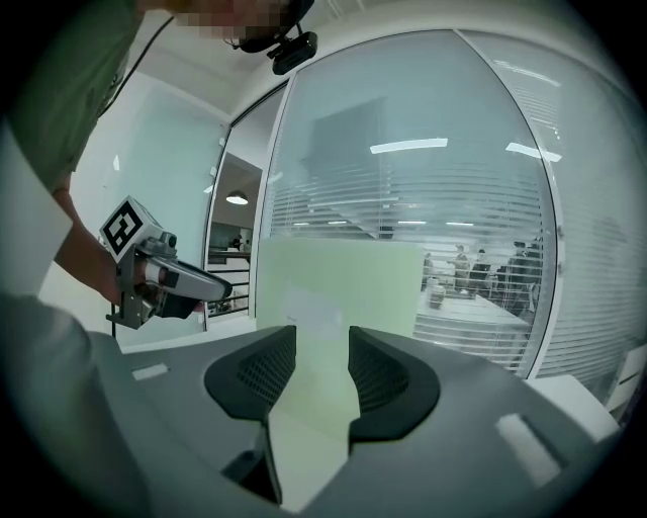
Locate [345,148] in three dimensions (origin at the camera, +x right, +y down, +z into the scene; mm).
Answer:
(75, -386, 499)

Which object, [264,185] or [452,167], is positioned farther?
[264,185]

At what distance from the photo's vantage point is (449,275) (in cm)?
33.4

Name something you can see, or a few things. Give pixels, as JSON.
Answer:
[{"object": "board", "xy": [338, 279]}]

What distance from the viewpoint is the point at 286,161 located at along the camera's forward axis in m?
0.649

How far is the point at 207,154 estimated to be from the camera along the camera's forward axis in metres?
1.048

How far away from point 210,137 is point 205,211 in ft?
2.416

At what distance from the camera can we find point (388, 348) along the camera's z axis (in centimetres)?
6.3

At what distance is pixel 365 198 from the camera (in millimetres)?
460

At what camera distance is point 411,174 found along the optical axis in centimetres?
38.7

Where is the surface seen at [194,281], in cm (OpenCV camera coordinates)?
(-16.3, 3.6, 15.6)

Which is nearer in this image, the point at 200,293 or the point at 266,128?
the point at 200,293

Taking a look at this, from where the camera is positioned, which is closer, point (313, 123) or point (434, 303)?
point (434, 303)

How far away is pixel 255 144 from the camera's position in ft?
4.730

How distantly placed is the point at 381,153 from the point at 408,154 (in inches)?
3.47

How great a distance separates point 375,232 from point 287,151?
58.3 cm

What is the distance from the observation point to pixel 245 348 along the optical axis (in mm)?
60

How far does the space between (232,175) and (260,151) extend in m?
0.477
